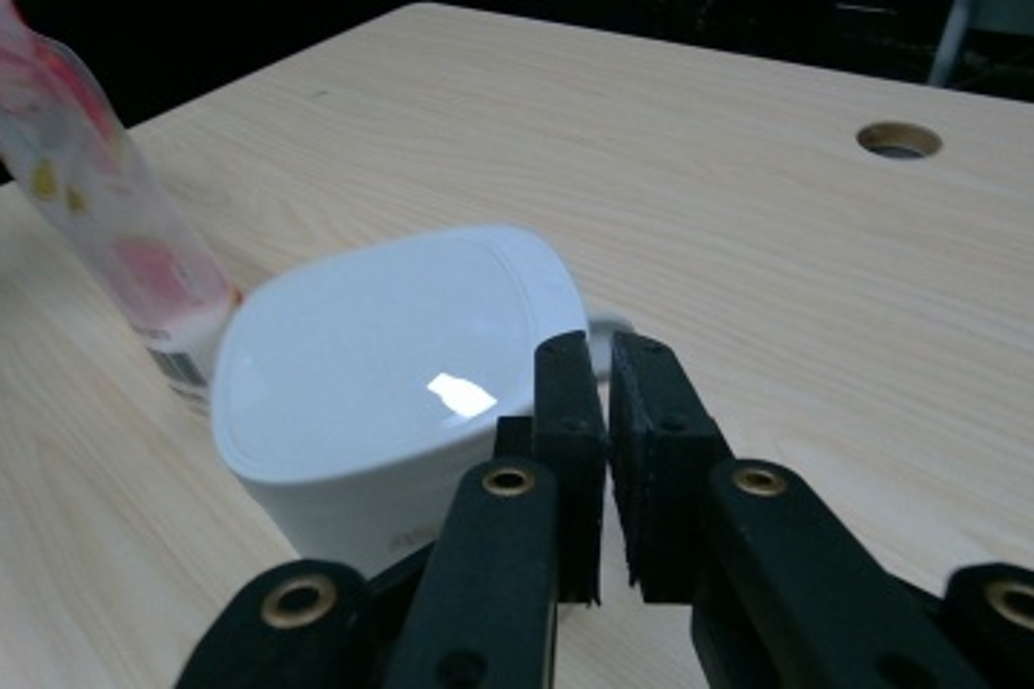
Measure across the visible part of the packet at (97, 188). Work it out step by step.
Physical size ≈ 3.6 cm
Edge pixels: (49, 221), (142, 158)
Apparent size = √((142 - 49)² + (221 - 158)²) = 112 px
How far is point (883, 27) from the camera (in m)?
1.78
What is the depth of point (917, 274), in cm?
30.7
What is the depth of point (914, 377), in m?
0.26
